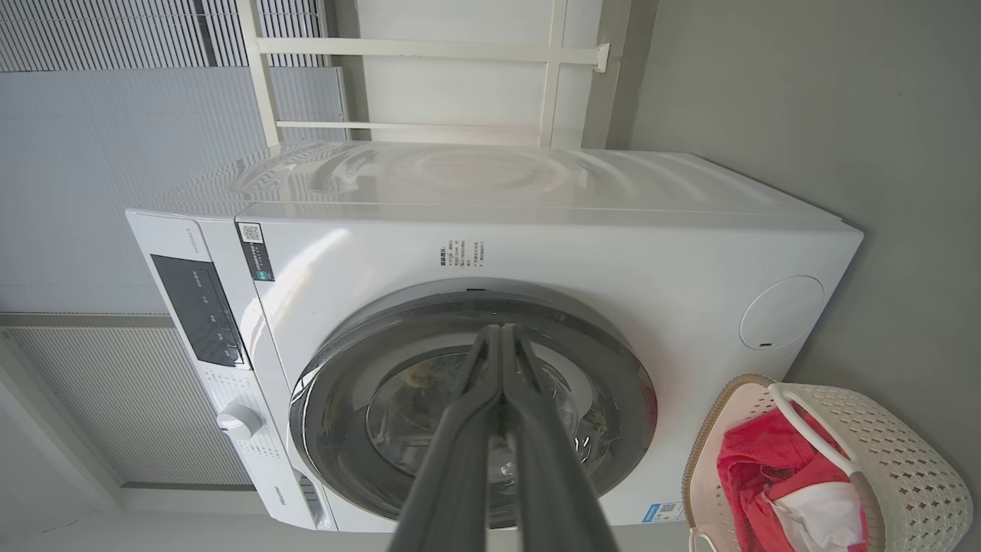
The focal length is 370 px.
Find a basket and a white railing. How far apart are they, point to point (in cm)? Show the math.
Basket: pixel (887, 474), depth ≈ 28.8 cm
White railing: pixel (549, 54), depth ≈ 93.4 cm
Gap across the image ≈ 75.1 cm
Depth gap = 93.4 − 28.8 = 64.6 cm
Total distance = √(gap across the image² + depth gap²) = √(75.1² + 64.6²) = 99.1 cm
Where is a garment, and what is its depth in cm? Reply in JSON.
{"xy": [771, 464], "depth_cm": 42.1}
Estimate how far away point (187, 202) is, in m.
0.383
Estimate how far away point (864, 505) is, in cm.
27.2
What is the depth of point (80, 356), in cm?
138.4
